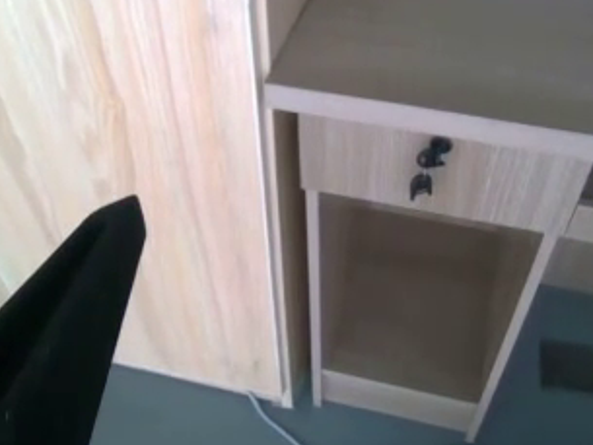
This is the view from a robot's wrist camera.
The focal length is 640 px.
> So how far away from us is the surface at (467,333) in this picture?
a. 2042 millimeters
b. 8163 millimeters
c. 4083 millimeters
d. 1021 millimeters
d
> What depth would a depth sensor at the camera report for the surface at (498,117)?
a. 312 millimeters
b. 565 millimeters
b
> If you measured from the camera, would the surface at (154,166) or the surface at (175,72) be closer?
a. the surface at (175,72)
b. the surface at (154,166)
a
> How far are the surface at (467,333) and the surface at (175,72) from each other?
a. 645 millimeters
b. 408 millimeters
a
